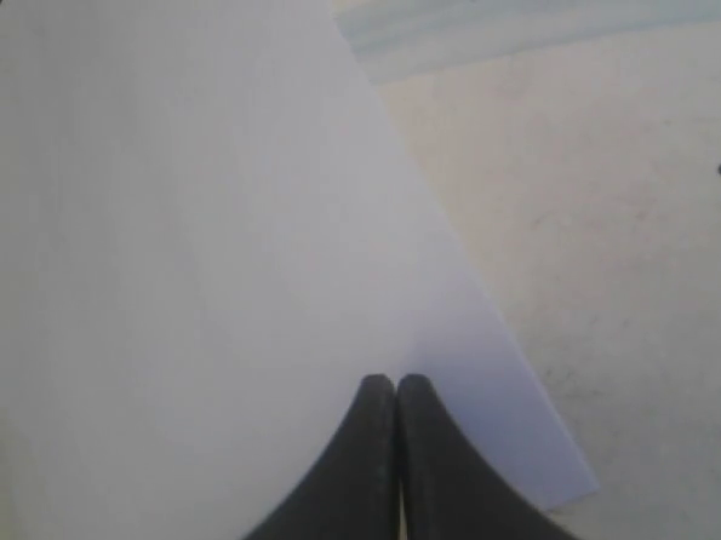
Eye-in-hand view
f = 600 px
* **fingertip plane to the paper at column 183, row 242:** 50 mm
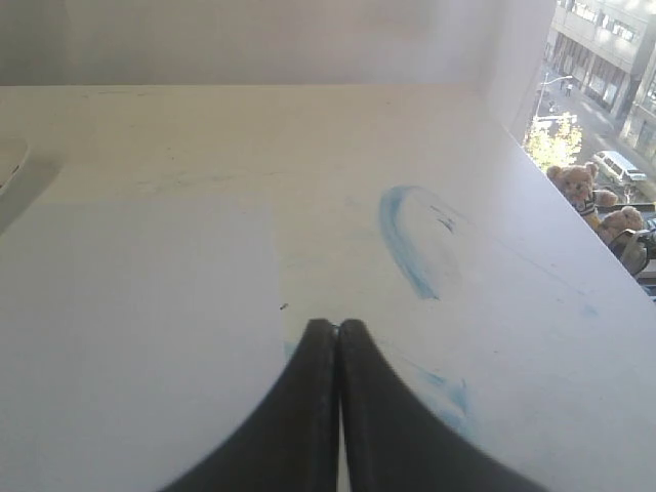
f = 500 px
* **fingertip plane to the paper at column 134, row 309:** 197 mm
